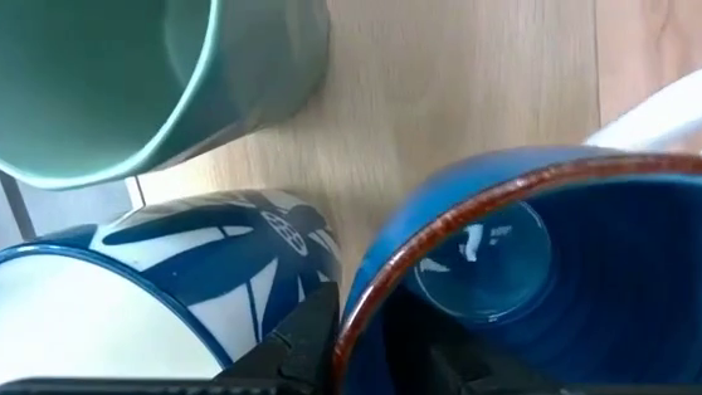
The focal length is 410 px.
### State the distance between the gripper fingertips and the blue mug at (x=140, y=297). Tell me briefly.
I estimate 56 millimetres.

